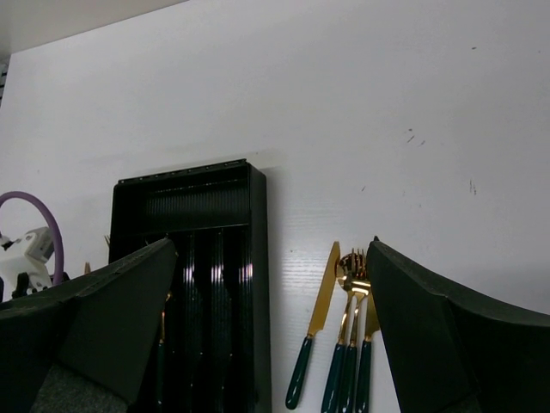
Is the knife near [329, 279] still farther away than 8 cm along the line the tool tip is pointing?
Yes
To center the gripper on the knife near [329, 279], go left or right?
Right
